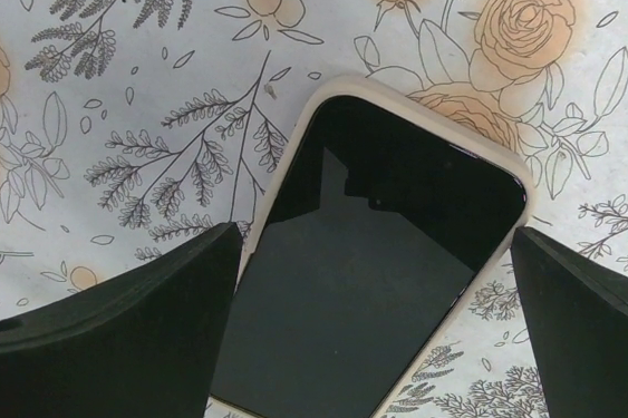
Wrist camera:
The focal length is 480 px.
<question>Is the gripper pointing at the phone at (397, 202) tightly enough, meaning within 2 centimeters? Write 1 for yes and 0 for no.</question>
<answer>1</answer>
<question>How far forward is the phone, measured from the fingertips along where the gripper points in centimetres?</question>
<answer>0.7 centimeters</answer>
